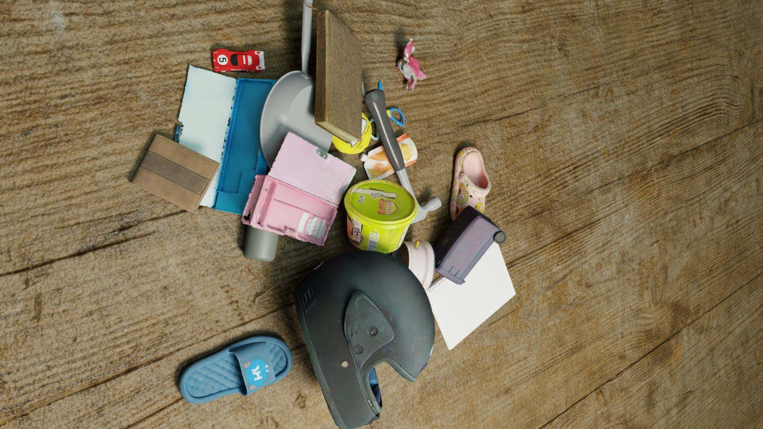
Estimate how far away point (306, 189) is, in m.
0.991
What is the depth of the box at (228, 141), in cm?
98.1
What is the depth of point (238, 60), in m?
0.979
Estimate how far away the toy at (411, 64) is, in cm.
117.6
